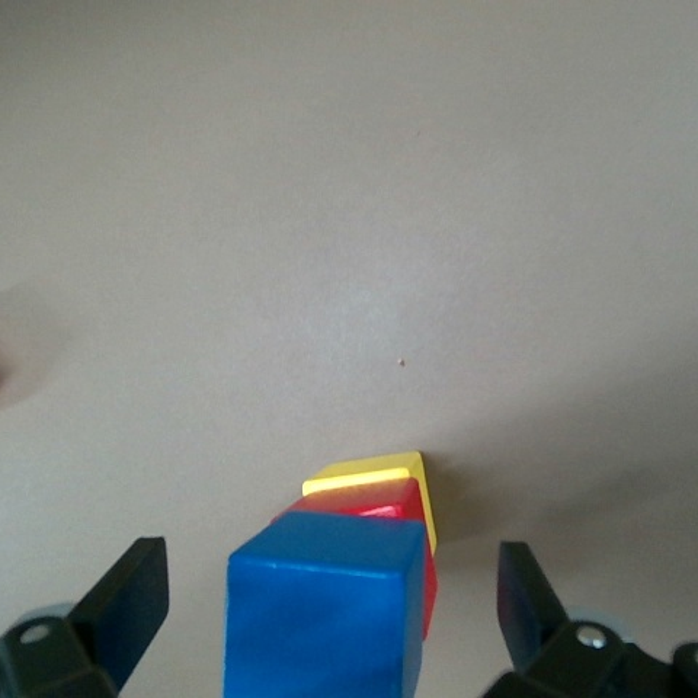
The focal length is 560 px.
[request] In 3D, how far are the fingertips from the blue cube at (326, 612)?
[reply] About 2.0 centimetres.
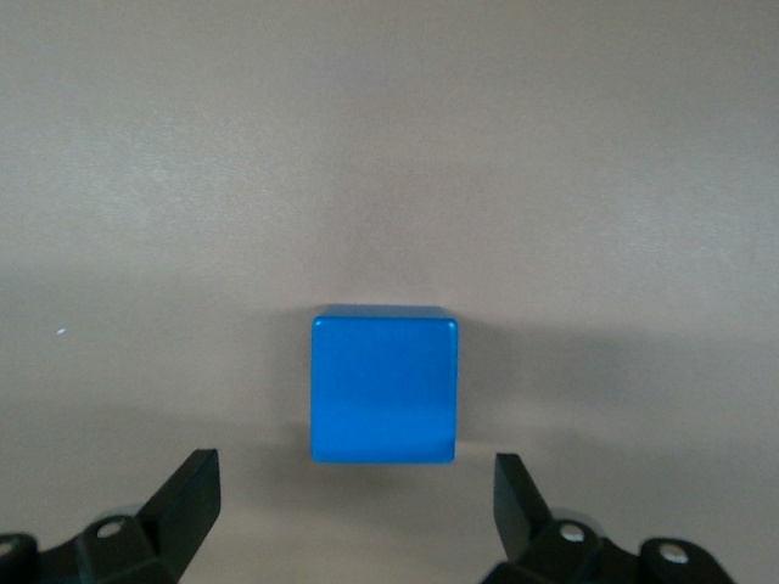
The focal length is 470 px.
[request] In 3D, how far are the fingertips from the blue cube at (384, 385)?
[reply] About 3.2 centimetres.
